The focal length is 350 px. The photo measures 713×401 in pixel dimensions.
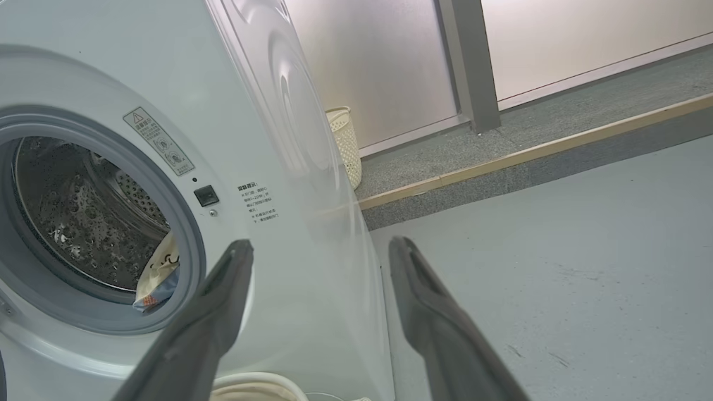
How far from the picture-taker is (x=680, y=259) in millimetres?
701

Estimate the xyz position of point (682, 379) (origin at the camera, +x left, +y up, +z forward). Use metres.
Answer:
(-0.470, -0.258, 0.525)

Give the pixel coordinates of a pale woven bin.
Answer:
[346, 140]

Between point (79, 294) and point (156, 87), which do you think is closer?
point (156, 87)

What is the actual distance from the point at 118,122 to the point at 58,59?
78 millimetres

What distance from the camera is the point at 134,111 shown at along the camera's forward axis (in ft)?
1.121

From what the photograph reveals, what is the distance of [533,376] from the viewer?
1.965 feet

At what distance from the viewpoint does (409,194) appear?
1.105 metres

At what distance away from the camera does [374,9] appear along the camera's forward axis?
121.8cm

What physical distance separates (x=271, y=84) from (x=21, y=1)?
245mm

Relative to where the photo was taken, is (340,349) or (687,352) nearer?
(340,349)

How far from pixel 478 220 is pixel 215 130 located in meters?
0.851

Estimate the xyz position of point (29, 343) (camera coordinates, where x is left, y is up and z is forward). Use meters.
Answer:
(0.518, -0.228, 0.488)

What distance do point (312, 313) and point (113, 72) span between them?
0.349 m

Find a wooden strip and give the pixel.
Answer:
(578, 138)

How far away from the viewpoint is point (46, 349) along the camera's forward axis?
49.9 centimetres

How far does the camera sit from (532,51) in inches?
49.82

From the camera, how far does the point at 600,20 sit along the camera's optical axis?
1224 millimetres

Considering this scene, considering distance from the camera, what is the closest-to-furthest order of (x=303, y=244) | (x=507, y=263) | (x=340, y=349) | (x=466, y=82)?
(x=303, y=244), (x=340, y=349), (x=507, y=263), (x=466, y=82)
